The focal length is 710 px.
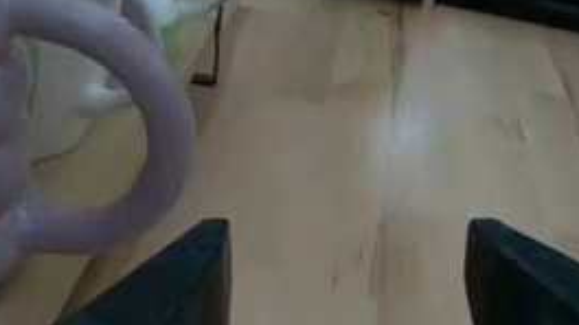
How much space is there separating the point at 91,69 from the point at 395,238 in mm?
178

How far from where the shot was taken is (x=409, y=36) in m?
0.619

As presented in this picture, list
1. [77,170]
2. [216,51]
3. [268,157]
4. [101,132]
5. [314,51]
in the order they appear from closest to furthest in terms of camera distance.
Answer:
1. [77,170]
2. [101,132]
3. [268,157]
4. [216,51]
5. [314,51]

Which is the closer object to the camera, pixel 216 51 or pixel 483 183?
pixel 483 183

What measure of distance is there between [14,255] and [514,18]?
0.607 metres

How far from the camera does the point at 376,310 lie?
0.320 m

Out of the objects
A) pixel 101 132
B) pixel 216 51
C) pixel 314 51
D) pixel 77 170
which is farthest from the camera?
pixel 314 51

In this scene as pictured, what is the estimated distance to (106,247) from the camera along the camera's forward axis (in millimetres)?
222

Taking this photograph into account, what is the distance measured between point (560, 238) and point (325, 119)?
161mm

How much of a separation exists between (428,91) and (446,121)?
4.6 centimetres

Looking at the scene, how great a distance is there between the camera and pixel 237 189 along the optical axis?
382mm

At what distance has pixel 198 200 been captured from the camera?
0.366m

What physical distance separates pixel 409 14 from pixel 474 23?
6.7 cm

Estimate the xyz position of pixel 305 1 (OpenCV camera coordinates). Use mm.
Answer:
(15, -150, 655)

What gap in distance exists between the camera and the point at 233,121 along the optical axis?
17.39 inches

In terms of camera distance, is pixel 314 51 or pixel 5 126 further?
pixel 314 51

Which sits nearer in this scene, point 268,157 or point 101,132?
point 101,132

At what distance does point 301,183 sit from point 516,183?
0.452 ft

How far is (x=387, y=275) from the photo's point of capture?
34.2cm

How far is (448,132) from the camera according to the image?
476mm

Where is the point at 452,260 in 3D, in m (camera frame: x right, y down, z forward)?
(0.083, 0.049, 0.360)

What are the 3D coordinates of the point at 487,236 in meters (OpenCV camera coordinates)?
(0.028, 0.010, 0.100)

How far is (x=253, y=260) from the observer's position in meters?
0.335
